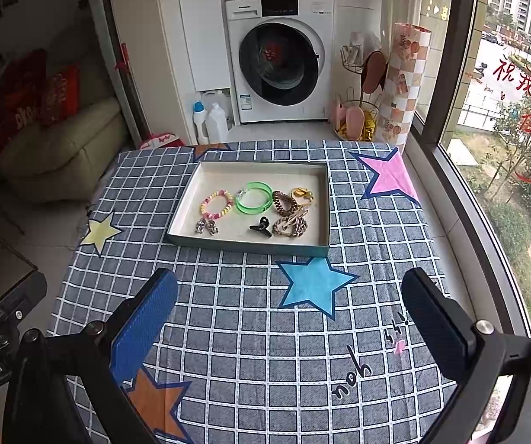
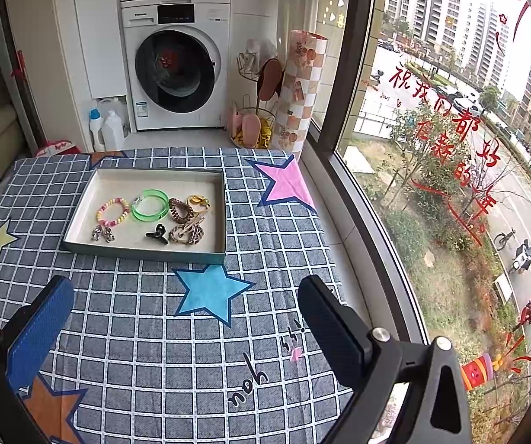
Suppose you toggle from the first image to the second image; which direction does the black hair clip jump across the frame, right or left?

left

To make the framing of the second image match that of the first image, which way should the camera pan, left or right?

left

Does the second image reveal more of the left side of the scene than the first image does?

no

